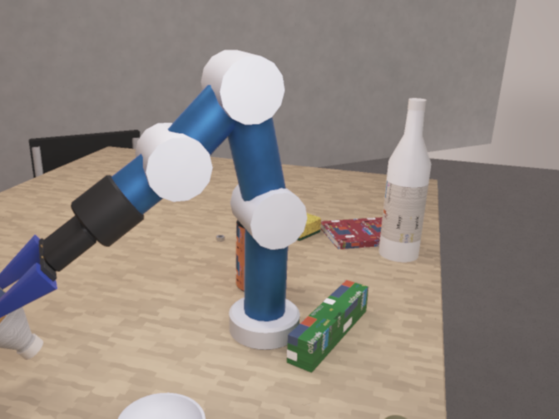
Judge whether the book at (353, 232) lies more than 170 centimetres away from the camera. Nope
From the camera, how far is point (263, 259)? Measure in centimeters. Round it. 72
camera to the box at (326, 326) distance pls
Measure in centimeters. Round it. 73
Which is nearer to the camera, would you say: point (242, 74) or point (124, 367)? point (242, 74)
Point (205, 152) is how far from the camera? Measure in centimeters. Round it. 63
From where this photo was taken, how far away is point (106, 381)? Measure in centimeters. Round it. 68
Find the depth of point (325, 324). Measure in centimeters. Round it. 74
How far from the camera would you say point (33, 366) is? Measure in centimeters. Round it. 70
